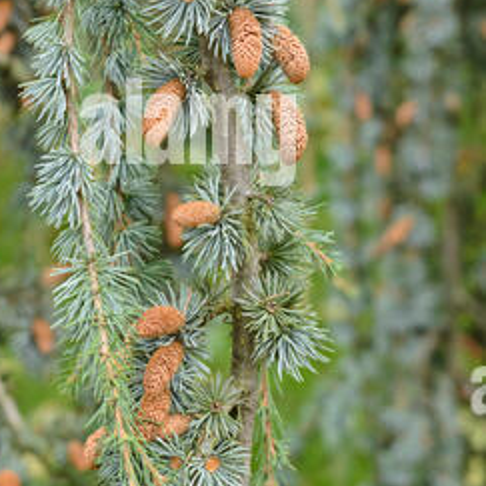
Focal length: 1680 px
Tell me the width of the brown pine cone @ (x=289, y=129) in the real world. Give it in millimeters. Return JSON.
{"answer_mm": 14}
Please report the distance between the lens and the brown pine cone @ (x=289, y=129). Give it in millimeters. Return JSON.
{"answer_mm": 792}
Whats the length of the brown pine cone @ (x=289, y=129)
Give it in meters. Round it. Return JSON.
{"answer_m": 0.04}
